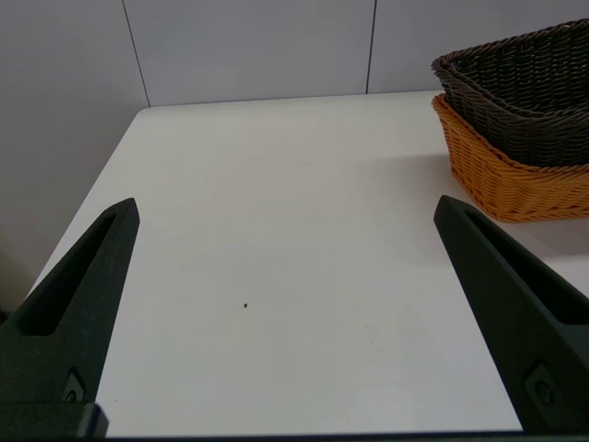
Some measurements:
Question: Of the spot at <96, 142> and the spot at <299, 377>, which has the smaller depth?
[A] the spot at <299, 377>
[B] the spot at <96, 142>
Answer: A

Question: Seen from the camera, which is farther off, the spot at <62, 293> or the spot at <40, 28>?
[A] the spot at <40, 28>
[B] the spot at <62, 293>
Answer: A

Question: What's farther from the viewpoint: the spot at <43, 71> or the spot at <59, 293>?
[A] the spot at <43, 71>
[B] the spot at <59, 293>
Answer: A

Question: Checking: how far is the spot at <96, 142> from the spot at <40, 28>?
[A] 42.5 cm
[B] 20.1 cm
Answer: B

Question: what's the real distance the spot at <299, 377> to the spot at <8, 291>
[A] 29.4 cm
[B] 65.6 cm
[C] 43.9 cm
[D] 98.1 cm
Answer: D

